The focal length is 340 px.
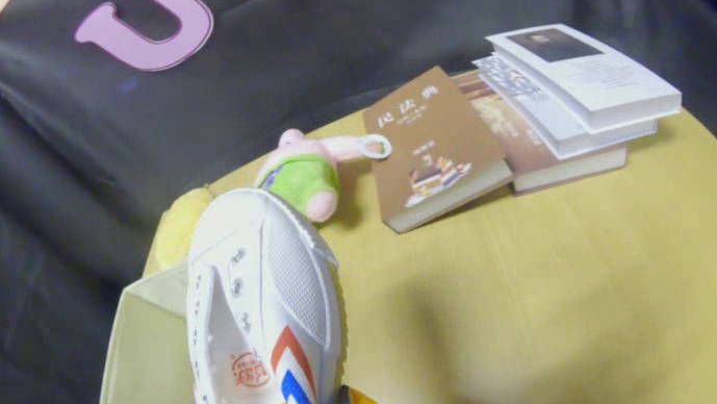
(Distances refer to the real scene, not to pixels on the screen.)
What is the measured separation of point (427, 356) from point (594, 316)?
188 mm

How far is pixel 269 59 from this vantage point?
714 millimetres

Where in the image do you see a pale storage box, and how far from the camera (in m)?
(146, 389), 0.289 m

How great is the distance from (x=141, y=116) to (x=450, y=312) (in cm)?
88.6

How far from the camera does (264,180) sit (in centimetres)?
45.8

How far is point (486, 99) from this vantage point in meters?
0.489

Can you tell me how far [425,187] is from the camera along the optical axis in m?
0.399

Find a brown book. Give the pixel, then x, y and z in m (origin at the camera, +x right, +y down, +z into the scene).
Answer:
(435,148), at (0.098, -0.081, 0.428)

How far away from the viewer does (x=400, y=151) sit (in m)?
0.472

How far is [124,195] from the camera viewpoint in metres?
0.889

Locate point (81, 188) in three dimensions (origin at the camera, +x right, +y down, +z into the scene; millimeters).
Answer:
(-793, -93, 761)

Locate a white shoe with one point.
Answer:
[258, 296]

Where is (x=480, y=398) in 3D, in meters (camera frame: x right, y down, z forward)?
(0.126, 0.209, 0.264)

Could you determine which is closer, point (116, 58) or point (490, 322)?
point (490, 322)

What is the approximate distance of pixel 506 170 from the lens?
35.7 cm

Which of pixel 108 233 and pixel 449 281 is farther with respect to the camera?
pixel 108 233

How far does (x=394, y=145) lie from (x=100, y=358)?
893 millimetres

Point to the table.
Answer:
[586, 314]

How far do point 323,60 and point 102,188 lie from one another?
759 mm

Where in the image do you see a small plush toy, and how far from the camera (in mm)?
(304, 175), 442 mm

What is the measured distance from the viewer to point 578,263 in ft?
1.014

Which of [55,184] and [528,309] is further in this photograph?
[55,184]
